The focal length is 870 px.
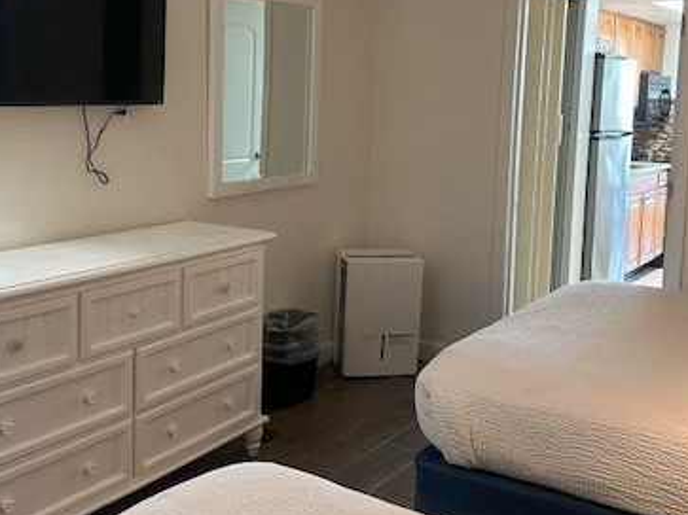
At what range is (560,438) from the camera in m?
2.23

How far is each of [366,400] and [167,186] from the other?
55.1 inches

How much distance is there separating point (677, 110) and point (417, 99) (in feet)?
4.26

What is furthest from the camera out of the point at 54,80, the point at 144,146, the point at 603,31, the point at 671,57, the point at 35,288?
the point at 671,57

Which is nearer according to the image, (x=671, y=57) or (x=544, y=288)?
(x=544, y=288)

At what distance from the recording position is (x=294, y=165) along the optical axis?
4196 mm

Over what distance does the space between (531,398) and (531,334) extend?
1.69 ft

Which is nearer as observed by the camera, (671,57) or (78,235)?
(78,235)

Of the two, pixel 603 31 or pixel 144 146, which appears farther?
pixel 603 31

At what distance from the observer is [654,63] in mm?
7784

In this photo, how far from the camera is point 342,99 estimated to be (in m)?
4.48

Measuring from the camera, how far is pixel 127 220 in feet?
11.0

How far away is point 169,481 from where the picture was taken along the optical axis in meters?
3.24

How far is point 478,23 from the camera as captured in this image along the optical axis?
4335 mm

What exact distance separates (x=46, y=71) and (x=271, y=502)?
5.98 ft

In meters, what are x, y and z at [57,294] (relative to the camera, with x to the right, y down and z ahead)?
(-0.83, 0.11, 2.51)

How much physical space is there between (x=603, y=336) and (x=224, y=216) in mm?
1740

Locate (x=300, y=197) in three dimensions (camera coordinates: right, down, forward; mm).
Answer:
(-216, -297, 4290)

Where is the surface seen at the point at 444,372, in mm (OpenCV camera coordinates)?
(281, 319, 2494)

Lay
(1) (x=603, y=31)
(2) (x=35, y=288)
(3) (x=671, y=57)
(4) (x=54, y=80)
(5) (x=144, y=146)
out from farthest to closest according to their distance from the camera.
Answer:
(3) (x=671, y=57)
(1) (x=603, y=31)
(5) (x=144, y=146)
(4) (x=54, y=80)
(2) (x=35, y=288)

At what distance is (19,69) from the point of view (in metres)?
2.75

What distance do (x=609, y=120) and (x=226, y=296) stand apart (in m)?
3.42

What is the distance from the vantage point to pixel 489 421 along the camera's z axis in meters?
2.34
